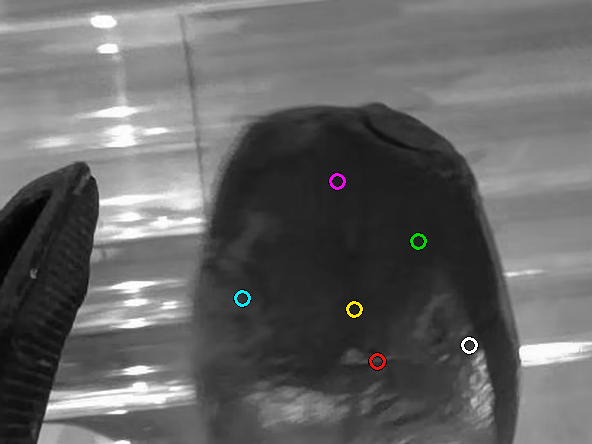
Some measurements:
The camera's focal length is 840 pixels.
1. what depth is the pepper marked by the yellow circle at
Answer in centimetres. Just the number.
14.7
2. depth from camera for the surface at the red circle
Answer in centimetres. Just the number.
14.6
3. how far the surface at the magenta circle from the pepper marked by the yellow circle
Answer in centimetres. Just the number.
2.3
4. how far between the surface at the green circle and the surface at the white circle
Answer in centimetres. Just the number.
2.0
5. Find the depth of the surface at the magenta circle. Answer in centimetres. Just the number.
15.2
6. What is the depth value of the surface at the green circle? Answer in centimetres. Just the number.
14.9
